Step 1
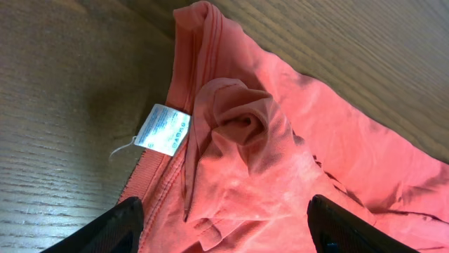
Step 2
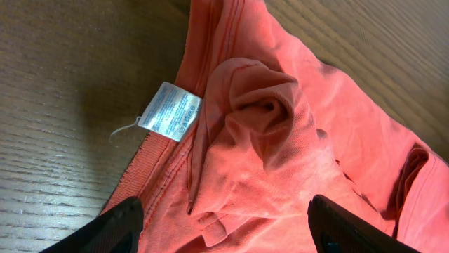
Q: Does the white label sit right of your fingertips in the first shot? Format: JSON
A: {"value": false}
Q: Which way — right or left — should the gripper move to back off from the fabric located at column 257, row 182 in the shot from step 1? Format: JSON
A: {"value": "left"}
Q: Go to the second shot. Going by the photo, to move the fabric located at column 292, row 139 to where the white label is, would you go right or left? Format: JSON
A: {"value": "left"}
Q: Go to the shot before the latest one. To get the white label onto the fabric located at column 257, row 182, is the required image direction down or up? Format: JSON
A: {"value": "down"}
